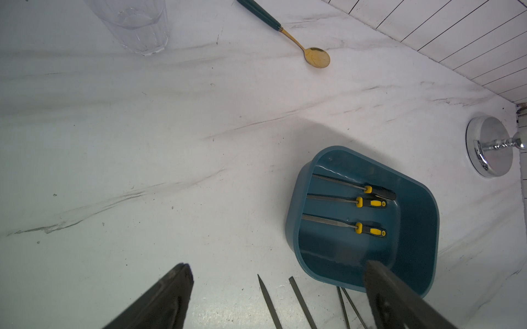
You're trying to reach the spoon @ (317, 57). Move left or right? To grasp the spoon @ (317, 57), the jaws have to slide right.
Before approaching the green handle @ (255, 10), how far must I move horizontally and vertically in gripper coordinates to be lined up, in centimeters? The in-plane displacement from the gripper axis to the green handle @ (255, 10) amounts to 3 centimeters left and 16 centimeters up.
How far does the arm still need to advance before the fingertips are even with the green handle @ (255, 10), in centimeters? The remaining forward travel before the fingers are even with the green handle @ (255, 10) is 32 centimeters.
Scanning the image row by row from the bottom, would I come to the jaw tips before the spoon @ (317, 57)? Yes.
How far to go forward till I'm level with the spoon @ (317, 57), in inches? Looking down the gripper's axis, the fingertips are behind the spoon @ (317, 57) by 12 inches.
